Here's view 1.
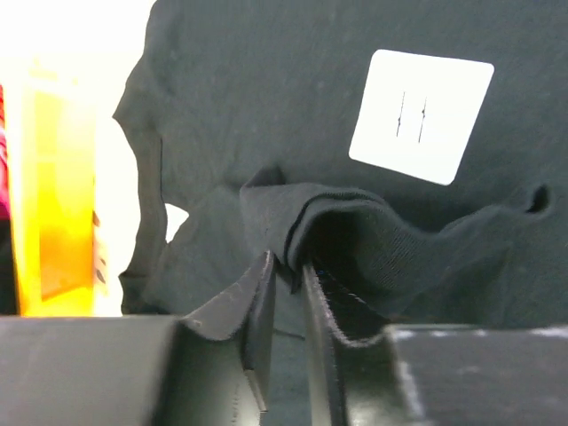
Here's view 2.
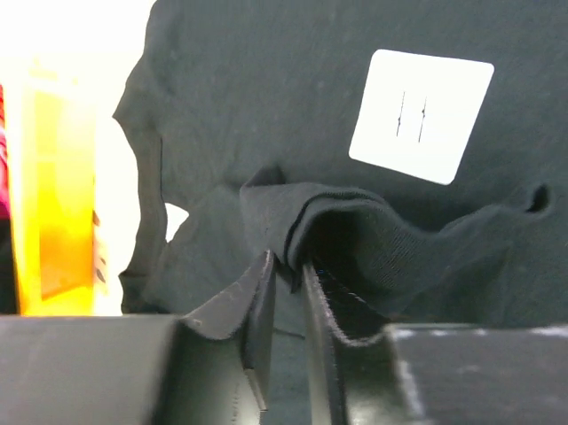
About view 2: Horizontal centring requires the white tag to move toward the left.
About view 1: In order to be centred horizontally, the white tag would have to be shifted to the left.
